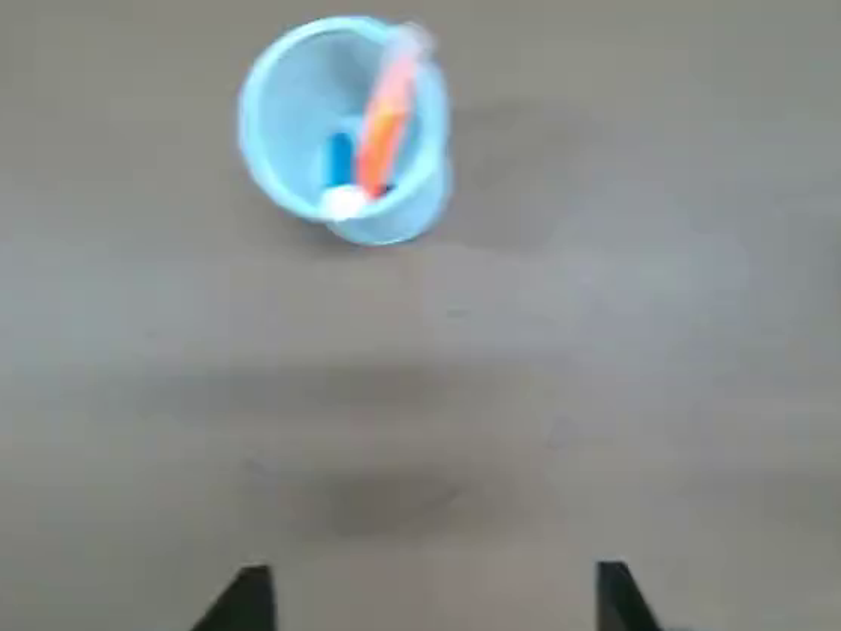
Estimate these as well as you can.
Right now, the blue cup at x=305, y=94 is 24cm from the gripper tips.
